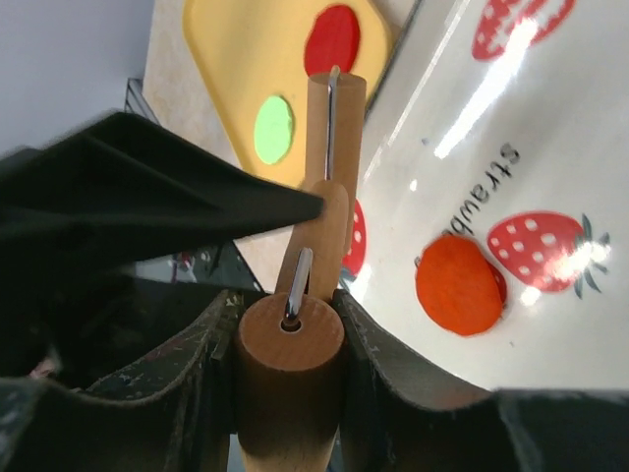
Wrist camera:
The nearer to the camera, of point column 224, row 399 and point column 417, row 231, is point column 224, row 399.
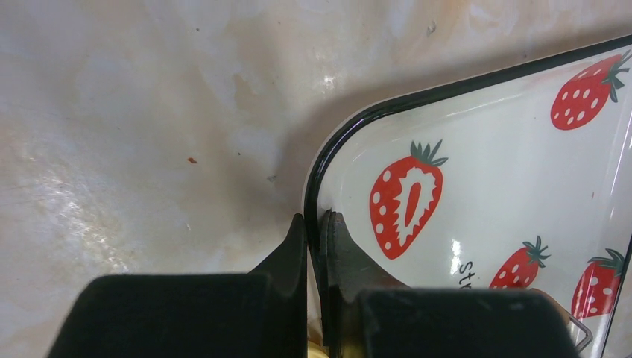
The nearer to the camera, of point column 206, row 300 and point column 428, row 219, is point column 206, row 300.
